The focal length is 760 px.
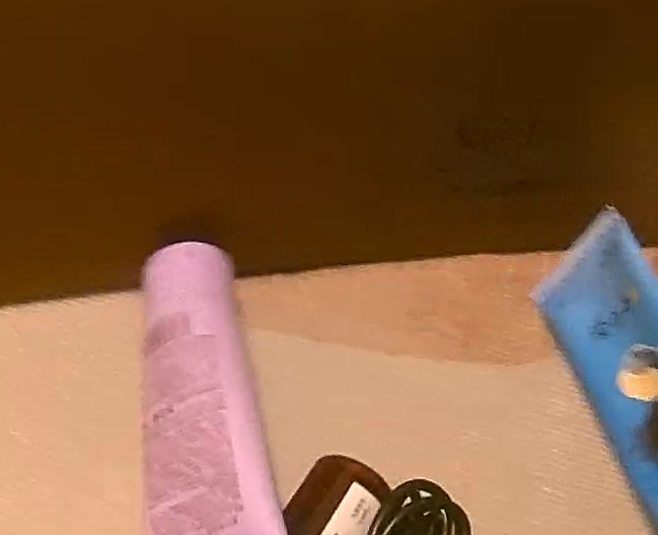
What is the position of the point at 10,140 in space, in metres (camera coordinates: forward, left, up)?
(0.191, 0.085, 0.037)

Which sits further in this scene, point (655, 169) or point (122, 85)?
point (655, 169)

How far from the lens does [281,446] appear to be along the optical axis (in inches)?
8.26

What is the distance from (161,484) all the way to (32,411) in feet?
0.182

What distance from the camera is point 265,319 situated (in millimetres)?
242

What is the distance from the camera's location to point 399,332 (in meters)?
0.245

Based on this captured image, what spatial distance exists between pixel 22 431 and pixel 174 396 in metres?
0.050

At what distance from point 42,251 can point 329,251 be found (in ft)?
0.307

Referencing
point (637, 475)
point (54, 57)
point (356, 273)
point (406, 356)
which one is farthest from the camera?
point (356, 273)

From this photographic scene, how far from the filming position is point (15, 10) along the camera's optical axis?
165mm

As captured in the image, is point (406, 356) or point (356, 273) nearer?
point (406, 356)

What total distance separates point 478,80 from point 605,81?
1.78 inches

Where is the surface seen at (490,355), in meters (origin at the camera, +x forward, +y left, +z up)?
(0.242, -0.053, -0.028)

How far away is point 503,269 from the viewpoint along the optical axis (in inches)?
10.71

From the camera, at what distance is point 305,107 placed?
0.687 ft

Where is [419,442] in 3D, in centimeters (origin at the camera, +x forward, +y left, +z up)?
(21.6, -2.7, -5.0)

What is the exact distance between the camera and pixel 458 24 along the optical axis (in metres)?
0.200

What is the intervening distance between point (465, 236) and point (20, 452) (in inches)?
6.45

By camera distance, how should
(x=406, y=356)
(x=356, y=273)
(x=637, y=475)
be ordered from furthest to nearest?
(x=356, y=273), (x=406, y=356), (x=637, y=475)

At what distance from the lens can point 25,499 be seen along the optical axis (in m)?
0.187

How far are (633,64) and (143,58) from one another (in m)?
0.147

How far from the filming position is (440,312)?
254mm
